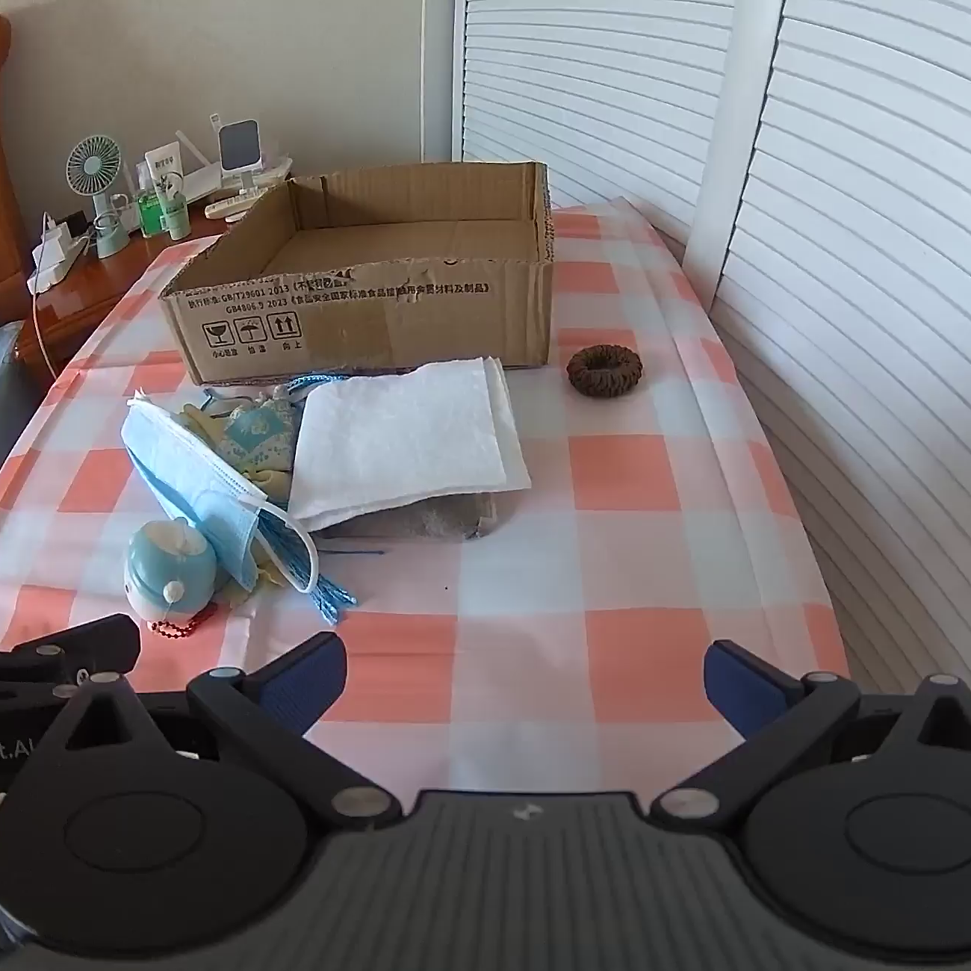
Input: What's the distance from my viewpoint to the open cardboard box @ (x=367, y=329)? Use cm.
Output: 32 cm
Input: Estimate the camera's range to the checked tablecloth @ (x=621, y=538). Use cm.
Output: 27 cm
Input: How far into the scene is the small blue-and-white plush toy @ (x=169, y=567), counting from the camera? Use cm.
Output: 20 cm
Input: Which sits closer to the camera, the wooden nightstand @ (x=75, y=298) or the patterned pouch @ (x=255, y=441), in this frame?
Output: the patterned pouch
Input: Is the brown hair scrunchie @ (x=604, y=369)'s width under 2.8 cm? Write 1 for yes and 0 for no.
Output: 0
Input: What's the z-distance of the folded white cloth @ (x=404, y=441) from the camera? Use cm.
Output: 26 cm
